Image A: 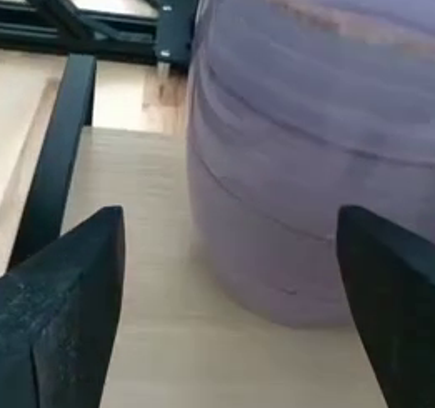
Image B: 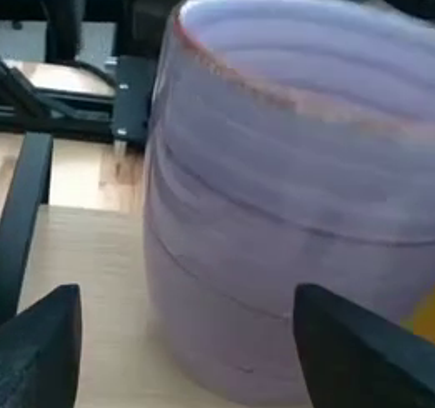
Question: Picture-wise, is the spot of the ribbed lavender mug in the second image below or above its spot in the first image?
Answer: Below.

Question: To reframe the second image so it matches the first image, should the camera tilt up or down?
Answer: Down.

